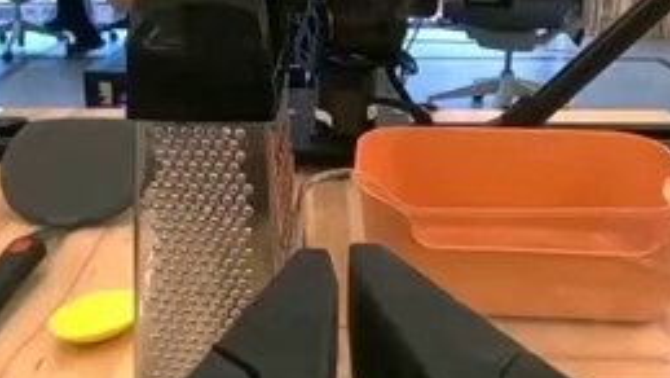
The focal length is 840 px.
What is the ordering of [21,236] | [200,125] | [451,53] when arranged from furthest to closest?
[451,53], [21,236], [200,125]

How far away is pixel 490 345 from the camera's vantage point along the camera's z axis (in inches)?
3.06

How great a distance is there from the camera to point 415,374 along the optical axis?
0.075 m

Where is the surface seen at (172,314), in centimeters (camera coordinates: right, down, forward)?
(-6.5, 4.9, 33.0)

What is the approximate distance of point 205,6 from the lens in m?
0.291

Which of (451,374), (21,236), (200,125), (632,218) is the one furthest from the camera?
(21,236)

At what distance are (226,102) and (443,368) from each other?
0.236 metres

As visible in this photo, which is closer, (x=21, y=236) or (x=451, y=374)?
(x=451, y=374)

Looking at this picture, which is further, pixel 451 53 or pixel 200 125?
pixel 451 53

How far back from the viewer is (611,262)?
0.511 m

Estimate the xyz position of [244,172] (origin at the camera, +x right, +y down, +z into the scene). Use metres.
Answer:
(-0.034, -0.006, 0.309)

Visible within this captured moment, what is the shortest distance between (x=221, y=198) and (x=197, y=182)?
0.011 metres

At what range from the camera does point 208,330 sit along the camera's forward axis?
33.2 cm

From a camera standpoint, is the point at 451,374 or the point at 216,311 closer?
the point at 451,374

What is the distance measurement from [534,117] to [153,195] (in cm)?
51.6

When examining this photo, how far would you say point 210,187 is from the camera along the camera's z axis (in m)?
0.311

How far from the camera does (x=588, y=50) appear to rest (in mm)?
748

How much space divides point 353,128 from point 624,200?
0.249 meters

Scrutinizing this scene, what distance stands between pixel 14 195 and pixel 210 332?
1.247 feet

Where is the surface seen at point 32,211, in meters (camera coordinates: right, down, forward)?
(-0.236, 0.017, 0.637)

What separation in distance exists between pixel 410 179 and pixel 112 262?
0.220 metres

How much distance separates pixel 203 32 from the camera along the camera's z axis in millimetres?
292

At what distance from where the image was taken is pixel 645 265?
51.5 cm
